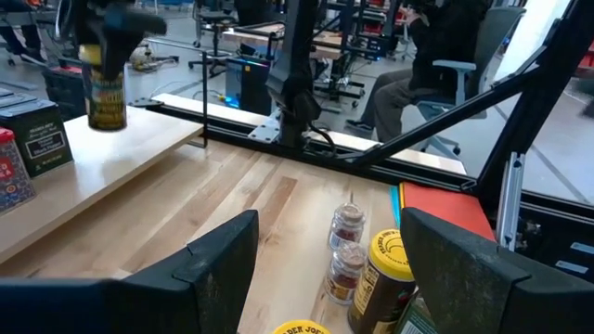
Direction to move the gripper sideways, away from the yellow-lidded spice jar located at x=103, y=88: right.
Looking at the shelf board located at x=139, y=152, you'd find the gripper off to the right in this shot.
Considering only the image's vertical axis, the way the yellow-lidded spice jar located at x=103, y=88 lies from the shelf board located at x=139, y=152 is up.
